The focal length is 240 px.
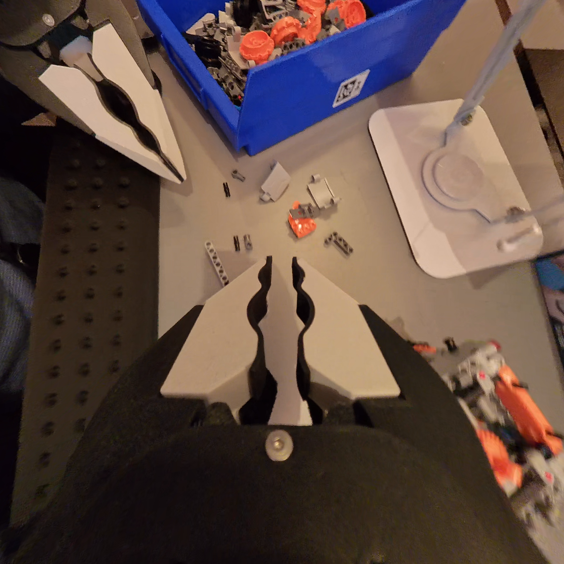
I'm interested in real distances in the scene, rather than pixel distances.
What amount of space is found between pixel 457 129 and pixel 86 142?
428 mm

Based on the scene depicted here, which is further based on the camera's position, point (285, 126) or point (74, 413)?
point (285, 126)

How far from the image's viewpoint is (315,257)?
257 mm

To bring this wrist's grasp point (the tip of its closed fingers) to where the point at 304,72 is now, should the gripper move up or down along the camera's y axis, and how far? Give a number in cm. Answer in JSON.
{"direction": "up", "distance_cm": 16.5}

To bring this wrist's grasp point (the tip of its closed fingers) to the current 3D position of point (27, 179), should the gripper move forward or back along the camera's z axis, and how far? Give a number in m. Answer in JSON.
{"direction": "forward", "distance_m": 0.143}

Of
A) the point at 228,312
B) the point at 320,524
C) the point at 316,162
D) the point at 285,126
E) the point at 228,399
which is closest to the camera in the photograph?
the point at 320,524

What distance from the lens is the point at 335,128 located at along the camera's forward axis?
0.967ft

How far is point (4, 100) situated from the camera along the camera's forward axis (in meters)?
0.23

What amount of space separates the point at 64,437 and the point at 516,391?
323 millimetres

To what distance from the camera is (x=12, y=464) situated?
8.05 inches

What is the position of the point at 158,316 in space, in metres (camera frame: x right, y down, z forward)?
(-0.120, 0.033, 0.230)

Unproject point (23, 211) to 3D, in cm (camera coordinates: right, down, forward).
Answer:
(-28.6, -7.7, 26.1)

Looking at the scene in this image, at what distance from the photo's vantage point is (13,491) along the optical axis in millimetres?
176

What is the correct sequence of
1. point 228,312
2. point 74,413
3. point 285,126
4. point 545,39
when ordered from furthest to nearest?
point 545,39
point 285,126
point 74,413
point 228,312

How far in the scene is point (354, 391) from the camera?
0.06 meters

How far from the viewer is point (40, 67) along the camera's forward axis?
6.25 inches

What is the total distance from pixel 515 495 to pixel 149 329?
0.925ft

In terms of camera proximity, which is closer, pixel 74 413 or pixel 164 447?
pixel 164 447

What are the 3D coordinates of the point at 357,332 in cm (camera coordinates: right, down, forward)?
(2.6, 1.7, 8.2)

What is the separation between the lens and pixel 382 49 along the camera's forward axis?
23.9 cm

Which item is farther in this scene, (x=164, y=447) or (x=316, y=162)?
(x=316, y=162)

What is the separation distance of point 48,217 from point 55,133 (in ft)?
0.30

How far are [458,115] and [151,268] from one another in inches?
15.38

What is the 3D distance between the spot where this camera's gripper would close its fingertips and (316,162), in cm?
18.7

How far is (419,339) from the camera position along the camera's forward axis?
24.8cm

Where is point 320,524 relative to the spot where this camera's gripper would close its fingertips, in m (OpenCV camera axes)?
(0.006, 0.056, -0.113)

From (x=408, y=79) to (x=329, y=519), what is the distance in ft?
1.48
